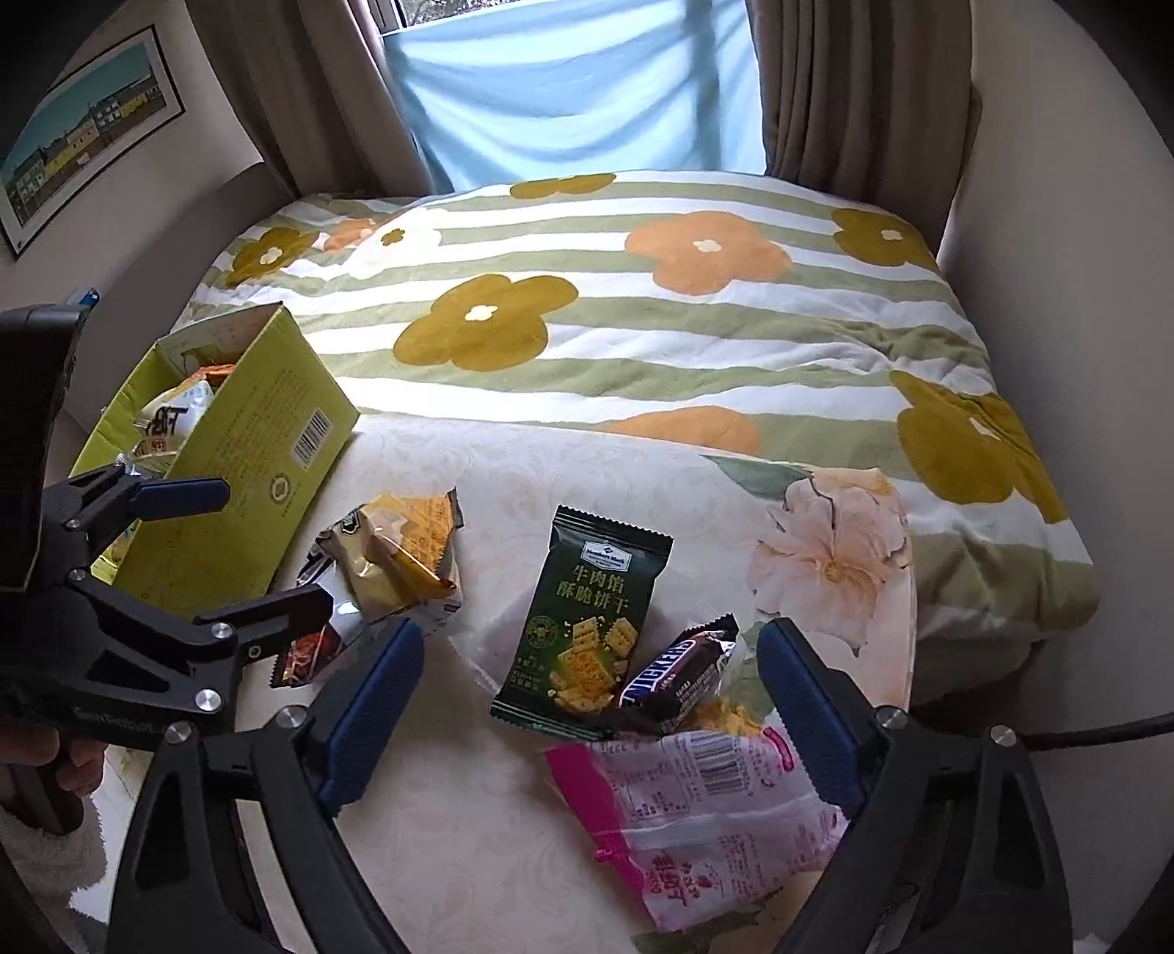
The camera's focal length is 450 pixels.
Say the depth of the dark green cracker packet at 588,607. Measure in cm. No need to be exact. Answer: 18 cm
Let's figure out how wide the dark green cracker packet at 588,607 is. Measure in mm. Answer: 47 mm
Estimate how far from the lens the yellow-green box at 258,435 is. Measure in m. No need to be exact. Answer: 0.23 m
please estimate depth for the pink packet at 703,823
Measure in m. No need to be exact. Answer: 0.13 m
